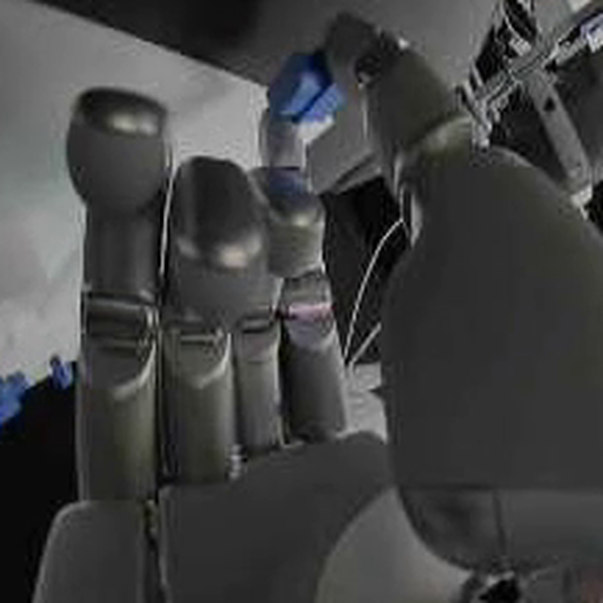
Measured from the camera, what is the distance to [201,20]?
0.291 feet

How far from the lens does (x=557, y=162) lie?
2.925 ft

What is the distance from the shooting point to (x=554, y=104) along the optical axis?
0.827 metres

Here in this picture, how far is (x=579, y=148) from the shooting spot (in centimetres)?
82.2

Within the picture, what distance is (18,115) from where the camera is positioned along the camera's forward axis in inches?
2.85

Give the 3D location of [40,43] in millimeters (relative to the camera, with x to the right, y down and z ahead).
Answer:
(-57, -40, 61)

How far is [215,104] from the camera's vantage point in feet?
0.445

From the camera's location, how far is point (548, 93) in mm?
820

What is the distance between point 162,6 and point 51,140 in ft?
0.146

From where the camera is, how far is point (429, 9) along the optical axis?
0.180m

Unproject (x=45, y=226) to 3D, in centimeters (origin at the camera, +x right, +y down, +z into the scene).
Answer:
(-9.7, -1.9, 12.3)

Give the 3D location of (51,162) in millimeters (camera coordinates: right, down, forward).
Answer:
(-77, -30, 96)

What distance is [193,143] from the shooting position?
0.502ft
